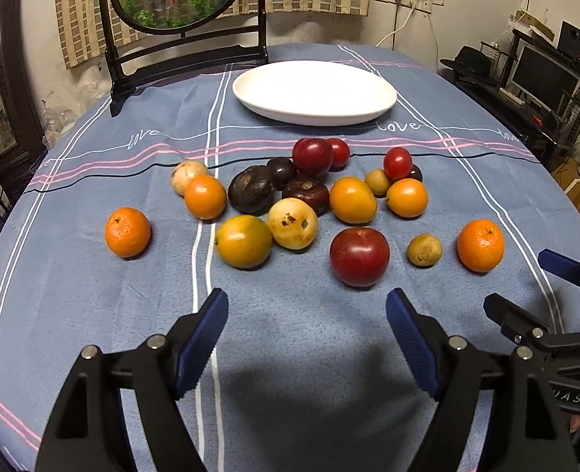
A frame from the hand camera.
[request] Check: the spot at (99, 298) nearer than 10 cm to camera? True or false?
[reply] false
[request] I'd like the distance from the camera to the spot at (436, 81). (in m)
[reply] Close to 0.430 m.
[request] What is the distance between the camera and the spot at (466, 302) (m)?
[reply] It's about 0.163 m away.
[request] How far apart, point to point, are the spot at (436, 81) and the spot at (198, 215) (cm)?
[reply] It comes to 57.0 cm.
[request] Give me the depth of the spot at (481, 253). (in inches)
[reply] 6.3 in, roughly.
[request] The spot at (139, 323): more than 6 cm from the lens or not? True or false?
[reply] true
